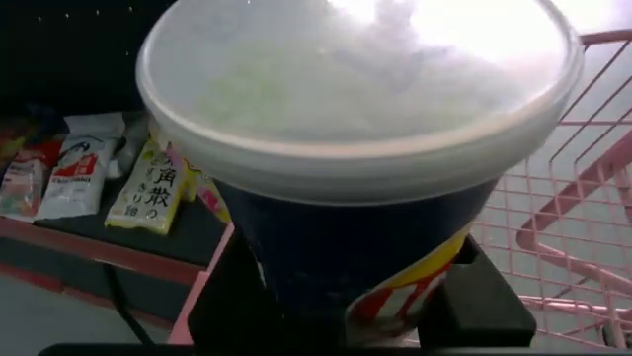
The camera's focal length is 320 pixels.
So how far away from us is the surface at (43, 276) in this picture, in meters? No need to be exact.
1.05
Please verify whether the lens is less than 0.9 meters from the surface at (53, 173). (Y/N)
Y.
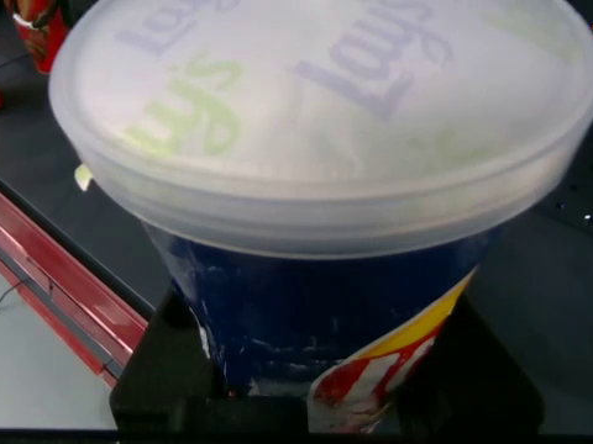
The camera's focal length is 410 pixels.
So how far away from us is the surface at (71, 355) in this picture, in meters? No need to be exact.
1.13
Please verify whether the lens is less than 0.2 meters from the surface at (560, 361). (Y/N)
N.
